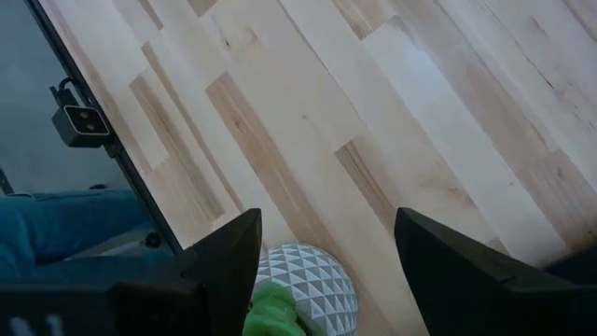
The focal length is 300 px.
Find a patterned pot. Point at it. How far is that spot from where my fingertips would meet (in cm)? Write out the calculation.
Where the fingertips would meet: at (331, 222), depth ≈ 10.9 cm
Patterned pot: at (297, 265), depth ≈ 26.9 cm
Ahead = object depth − fingertip depth = 26.9 − 10.9 = 16.0 cm
Right of the fingertips ≈ -1.5 cm
Down from the fingertips ≈ 6.6 cm
Straight-line distance = √(ahead² + right² + down²) = √(16.0² + (-1.5)² + 6.6²) = 17.4 cm
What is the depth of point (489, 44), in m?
0.282
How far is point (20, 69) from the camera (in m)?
1.516
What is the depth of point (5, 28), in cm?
153.0
